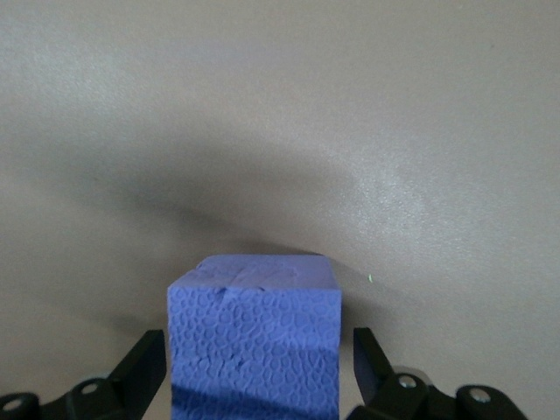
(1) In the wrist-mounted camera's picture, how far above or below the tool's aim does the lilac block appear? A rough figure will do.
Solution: 3cm up
